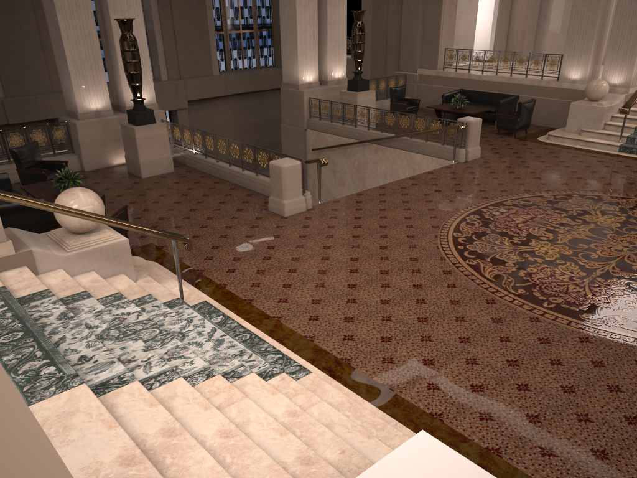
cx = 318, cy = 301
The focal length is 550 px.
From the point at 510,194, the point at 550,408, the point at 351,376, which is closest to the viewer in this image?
the point at 550,408

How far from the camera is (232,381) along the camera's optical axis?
13.9 feet

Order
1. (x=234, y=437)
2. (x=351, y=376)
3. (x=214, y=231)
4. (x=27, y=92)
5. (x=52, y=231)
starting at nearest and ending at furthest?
(x=234, y=437) → (x=351, y=376) → (x=52, y=231) → (x=214, y=231) → (x=27, y=92)

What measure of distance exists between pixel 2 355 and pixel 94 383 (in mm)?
670

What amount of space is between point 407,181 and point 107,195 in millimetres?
5500

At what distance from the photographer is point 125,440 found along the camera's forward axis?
2.93m

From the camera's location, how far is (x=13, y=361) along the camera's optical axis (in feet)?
11.8

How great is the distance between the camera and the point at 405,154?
12409mm

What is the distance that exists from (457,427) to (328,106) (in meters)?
11.4

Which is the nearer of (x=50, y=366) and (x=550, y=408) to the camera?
(x=50, y=366)

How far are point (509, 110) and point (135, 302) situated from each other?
12640mm

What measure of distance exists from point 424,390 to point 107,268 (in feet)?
11.6

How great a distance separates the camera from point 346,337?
5579mm

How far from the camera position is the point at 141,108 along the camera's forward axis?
10.6 metres

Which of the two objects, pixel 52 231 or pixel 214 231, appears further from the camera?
pixel 214 231

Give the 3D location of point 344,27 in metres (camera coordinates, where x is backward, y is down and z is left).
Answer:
(-14.75, -7.39, -0.71)

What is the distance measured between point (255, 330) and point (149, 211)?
4.35 m

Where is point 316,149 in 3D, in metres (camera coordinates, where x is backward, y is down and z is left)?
(-14.32, -3.98, 0.04)

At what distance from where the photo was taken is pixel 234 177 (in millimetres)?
10317

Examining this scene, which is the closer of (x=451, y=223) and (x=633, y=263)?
(x=633, y=263)

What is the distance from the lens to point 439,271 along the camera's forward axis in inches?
272

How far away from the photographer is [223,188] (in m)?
10.1

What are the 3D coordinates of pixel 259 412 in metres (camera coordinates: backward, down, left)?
(-3.70, 0.75, 0.40)
